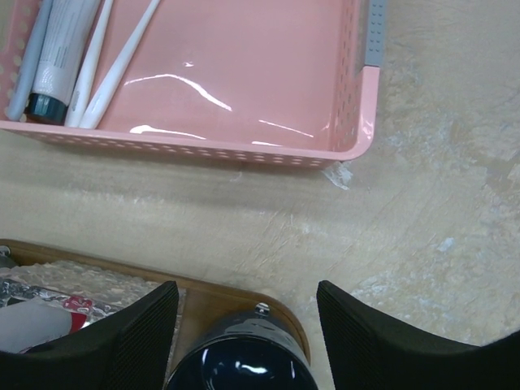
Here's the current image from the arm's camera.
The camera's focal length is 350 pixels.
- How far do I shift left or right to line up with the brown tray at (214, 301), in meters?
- 0.027 meters to the left
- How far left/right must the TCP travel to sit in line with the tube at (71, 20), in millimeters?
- 154 millimeters to the left
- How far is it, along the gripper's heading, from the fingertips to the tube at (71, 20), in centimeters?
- 24.9 centimeters
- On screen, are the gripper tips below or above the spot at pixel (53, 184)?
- Below
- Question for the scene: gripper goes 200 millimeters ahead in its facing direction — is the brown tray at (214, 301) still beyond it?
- No
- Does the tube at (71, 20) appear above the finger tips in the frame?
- Yes
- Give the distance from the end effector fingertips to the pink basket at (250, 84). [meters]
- 0.222 meters
